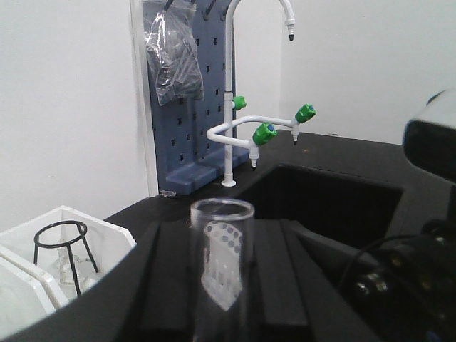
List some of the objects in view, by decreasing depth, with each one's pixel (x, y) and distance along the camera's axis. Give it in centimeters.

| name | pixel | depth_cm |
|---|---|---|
| black sink | [355, 211] | 111.1 |
| blue pegboard drying rack | [187, 161] | 108.9 |
| white lab faucet | [221, 133] | 103.6 |
| clear plastic bag | [171, 46] | 89.3 |
| white plastic bin | [108, 243] | 64.5 |
| white plastic bin | [24, 301] | 49.9 |
| white plastic bin | [58, 299] | 49.6 |

